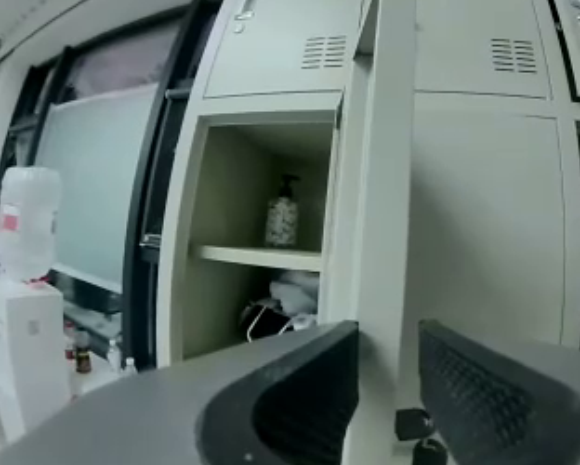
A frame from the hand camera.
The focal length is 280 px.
**Question:** Quick one: the pale grey steel locker door at (389, 121) or the compartment shelf at (263, 257), which is farther out from the camera?
**Answer:** the compartment shelf

**Question:** Which lies at the greater depth: point (300, 125) or point (132, 53)?
**Answer:** point (132, 53)

**Question:** How far off is point (528, 90) from whoever took this picture? No need to be exact.
**Answer:** ~25 cm

**Question:** Measure the straight-line distance from point (132, 53) to the compartment shelf at (263, 257). No need to be exact.
**Answer:** ~219 cm

**Question:** Estimate how far from the lens point (370, 408) is. No need to be exact.
**Answer:** ~12 cm

**Question:** What's the distance to point (237, 160) from the camera position? No need to be exact.
**Answer:** ~57 cm

